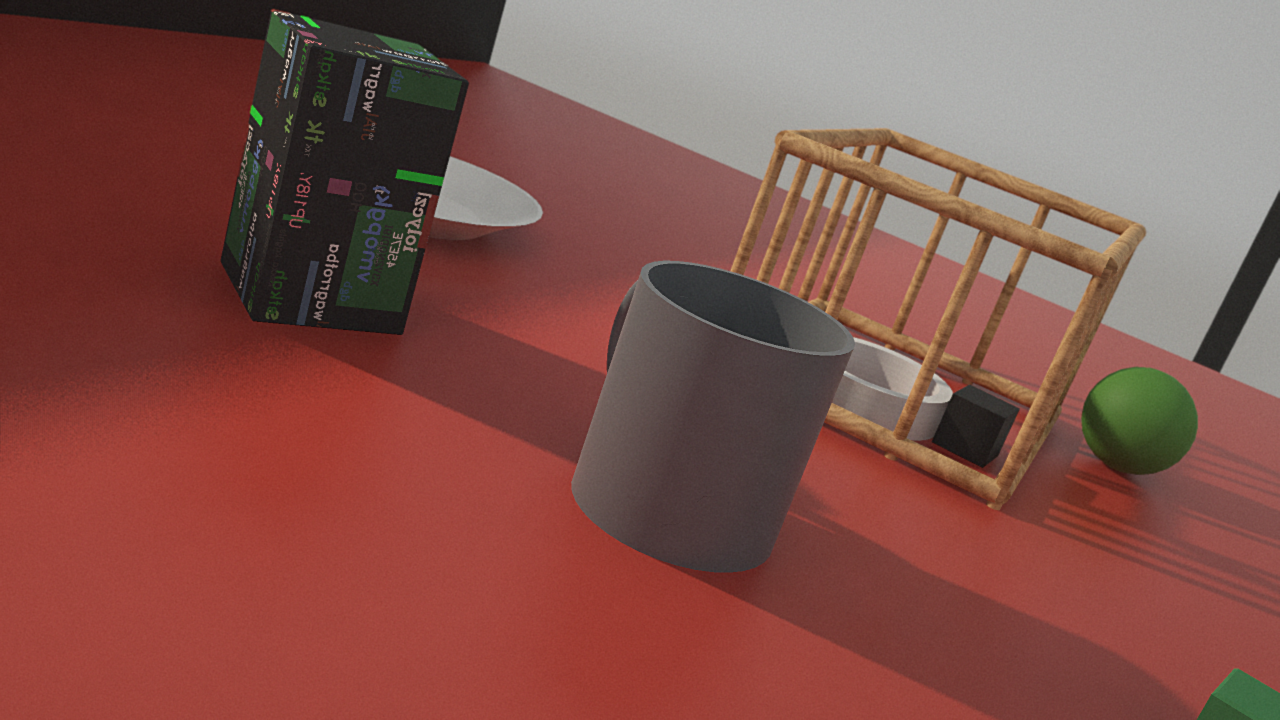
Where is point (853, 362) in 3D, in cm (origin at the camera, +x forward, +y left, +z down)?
(74.4, -13.3, 0.2)

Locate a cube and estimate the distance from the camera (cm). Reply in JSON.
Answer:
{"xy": [975, 425], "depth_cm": 66.9}

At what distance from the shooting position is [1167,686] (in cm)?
49.4

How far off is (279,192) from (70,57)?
0.46m

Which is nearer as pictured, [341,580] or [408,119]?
[341,580]

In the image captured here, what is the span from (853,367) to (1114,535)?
0.605 feet

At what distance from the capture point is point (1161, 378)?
0.72 meters

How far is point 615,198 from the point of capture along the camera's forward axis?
1.01 m

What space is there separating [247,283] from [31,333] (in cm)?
10.5

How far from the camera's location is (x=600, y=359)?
640 millimetres

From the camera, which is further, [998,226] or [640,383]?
[998,226]

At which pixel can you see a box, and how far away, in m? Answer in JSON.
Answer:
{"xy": [339, 176], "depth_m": 0.532}

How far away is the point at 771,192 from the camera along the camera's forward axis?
0.64 m

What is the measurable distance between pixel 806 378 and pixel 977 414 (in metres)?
0.26

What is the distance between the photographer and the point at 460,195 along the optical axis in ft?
2.73

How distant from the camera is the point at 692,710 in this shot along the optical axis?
37.6 cm

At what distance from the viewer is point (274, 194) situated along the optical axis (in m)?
0.53

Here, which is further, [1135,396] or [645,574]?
[1135,396]

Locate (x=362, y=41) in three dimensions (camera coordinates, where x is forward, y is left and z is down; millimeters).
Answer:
(550, 128, -147)
